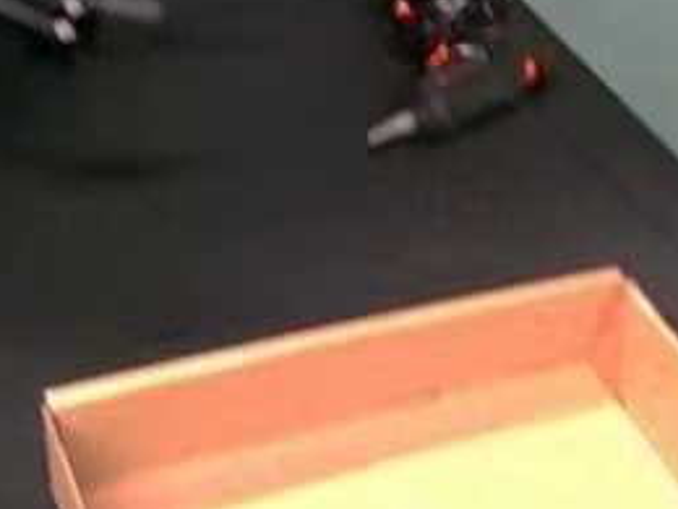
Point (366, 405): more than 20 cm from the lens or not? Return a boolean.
True
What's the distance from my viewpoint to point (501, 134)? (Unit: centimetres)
48.5 cm.
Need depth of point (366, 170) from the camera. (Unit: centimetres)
44.7 cm.
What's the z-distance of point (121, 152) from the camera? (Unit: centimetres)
42.6 cm.
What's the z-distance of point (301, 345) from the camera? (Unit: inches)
12.2 in.
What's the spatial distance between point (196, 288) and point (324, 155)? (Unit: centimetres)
10.2 cm.
